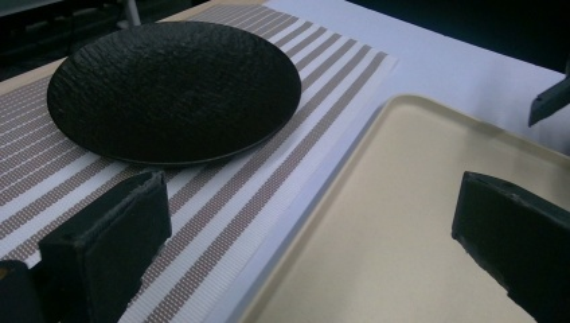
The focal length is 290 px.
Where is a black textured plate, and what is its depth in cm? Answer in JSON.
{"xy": [176, 92], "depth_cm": 26.6}
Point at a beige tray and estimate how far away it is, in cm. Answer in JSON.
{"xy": [374, 265], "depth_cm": 18.6}
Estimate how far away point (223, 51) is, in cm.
31.3
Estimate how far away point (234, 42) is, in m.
0.32
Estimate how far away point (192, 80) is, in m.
0.28
